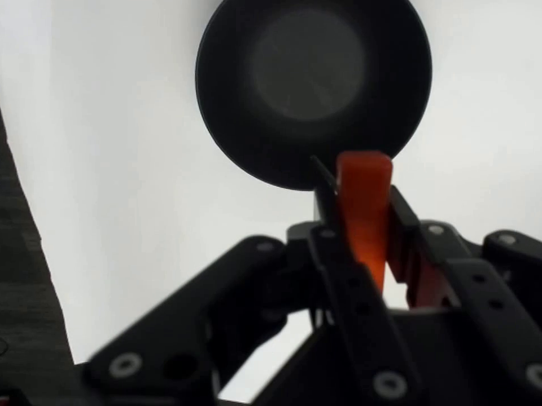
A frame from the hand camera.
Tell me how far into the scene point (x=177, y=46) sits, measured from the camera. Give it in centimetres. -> 34.7
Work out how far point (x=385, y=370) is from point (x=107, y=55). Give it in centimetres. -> 35.9
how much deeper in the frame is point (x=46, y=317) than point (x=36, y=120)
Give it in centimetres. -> 135.9
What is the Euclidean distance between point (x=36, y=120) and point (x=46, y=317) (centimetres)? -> 161.9
